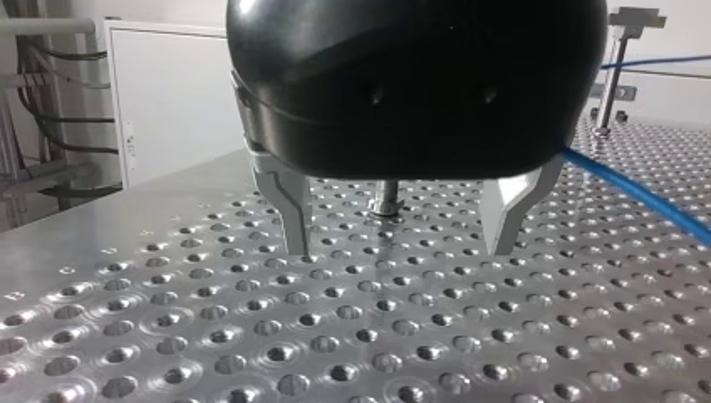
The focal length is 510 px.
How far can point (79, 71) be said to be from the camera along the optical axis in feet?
5.81

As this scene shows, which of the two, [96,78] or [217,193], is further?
[96,78]

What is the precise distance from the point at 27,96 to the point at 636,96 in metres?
1.79

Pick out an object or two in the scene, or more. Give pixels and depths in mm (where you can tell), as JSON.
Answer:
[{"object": "cable", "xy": [638, 193]}, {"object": "short stud", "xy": [386, 200], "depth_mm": 259}]

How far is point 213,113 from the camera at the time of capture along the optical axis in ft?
4.57

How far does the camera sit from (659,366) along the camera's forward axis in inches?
6.21

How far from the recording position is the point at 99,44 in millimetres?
1761

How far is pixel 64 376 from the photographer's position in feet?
0.45

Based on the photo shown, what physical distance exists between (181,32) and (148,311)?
53.09 inches

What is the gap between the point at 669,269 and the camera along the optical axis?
223 millimetres

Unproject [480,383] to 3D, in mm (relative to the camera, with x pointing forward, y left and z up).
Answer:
(145, -34, -47)

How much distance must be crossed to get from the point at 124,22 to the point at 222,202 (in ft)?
4.57

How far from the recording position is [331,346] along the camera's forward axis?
0.16 m

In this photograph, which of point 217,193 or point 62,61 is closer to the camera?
point 217,193

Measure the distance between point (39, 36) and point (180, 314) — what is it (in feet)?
6.20

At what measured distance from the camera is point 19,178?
1.70 m

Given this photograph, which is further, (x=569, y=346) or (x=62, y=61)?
(x=62, y=61)

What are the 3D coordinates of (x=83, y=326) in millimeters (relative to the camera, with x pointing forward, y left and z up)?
(157, 86, -34)
